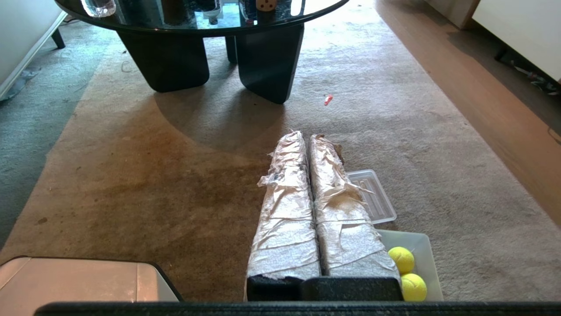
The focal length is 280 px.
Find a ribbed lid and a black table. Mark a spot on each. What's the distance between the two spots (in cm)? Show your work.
Ribbed lid: pixel (372, 198), depth ≈ 85.9 cm
Black table: pixel (219, 23), depth ≈ 64.9 cm
Offset in the image plane ≈ 60.7 cm
Depth offset = 85.9 - 64.9 = 21.0 cm
Straight-line distance = √(offset in the image plane² + depth offset²) = √(60.7² + 21.0²) = 64.2 cm
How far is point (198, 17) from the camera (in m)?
0.67
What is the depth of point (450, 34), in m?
1.62
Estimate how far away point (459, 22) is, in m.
1.64
